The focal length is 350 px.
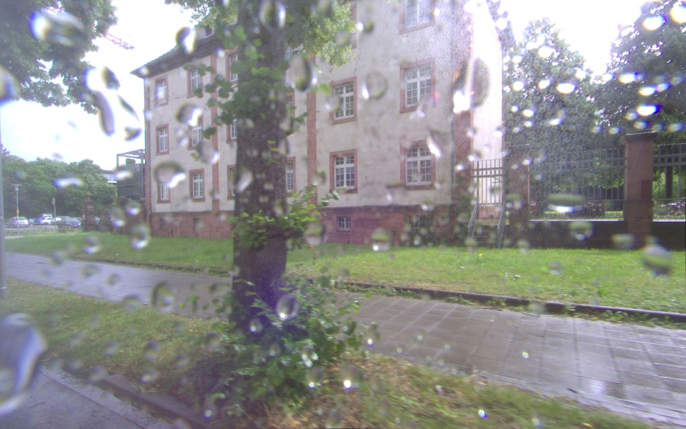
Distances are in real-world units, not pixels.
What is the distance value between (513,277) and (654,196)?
8370 mm

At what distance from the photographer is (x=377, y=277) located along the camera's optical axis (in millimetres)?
6906

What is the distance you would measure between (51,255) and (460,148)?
16622 millimetres

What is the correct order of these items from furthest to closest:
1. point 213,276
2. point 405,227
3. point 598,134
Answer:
point 598,134, point 405,227, point 213,276

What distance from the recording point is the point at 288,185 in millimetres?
3214

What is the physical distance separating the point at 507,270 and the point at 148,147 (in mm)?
26616

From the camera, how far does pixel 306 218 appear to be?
3318 millimetres

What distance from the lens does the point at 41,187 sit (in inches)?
3046

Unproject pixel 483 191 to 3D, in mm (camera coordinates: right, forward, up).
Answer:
(6503, 16252, 1316)

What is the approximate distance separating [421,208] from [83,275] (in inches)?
467

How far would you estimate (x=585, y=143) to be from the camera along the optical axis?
2602 centimetres

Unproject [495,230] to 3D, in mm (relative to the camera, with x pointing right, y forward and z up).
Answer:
(5838, 13475, -348)

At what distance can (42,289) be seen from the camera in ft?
23.9

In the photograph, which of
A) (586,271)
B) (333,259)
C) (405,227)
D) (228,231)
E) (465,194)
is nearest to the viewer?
(586,271)

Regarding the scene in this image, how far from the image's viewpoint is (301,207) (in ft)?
10.6

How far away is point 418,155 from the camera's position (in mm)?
15301

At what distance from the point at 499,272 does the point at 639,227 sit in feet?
24.7

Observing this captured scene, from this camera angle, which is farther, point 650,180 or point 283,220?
point 650,180

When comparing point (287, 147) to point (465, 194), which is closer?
point (287, 147)

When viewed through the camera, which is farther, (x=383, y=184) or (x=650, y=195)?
(x=383, y=184)

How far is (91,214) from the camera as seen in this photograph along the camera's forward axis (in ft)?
102

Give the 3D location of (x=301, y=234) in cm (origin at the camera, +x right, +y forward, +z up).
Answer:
(-38, 320, -12)

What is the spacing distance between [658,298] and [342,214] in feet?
42.8
